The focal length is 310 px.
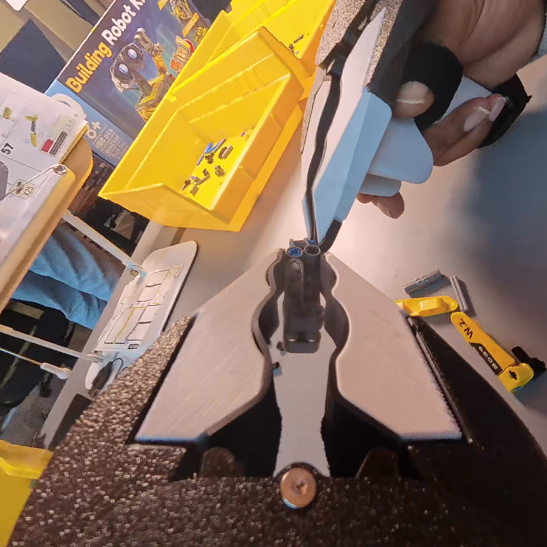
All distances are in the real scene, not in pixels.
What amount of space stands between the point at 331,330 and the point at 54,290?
148.6 cm

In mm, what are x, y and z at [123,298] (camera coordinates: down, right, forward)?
(42, -235, 530)

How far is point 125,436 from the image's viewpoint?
65 mm

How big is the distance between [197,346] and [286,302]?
0.059m

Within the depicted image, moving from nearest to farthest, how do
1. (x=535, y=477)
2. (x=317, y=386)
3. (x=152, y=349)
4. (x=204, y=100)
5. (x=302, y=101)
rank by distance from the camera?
1. (x=535, y=477)
2. (x=152, y=349)
3. (x=317, y=386)
4. (x=302, y=101)
5. (x=204, y=100)

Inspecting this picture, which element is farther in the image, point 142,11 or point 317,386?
point 142,11

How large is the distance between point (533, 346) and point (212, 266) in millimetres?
333

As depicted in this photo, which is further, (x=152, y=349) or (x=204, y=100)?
(x=204, y=100)

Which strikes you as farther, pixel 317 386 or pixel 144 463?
pixel 317 386

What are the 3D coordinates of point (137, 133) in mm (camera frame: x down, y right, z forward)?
(-252, -242, 618)

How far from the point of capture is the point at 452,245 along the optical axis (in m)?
0.195

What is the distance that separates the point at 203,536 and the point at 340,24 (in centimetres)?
21.6

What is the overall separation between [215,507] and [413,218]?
0.738ft

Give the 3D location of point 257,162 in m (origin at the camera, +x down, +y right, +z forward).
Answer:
(-0.126, -0.016, 0.372)

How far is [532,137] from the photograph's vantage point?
192 mm

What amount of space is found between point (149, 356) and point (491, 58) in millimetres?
219

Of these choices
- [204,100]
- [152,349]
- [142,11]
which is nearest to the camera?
[152,349]

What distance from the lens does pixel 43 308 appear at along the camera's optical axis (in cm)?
208.0

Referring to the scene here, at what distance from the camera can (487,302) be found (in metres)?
0.163

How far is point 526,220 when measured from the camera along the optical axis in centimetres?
17.0

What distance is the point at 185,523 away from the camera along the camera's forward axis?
0.048 metres

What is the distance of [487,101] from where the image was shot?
0.163 metres

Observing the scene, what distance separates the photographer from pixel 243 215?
1.281 ft
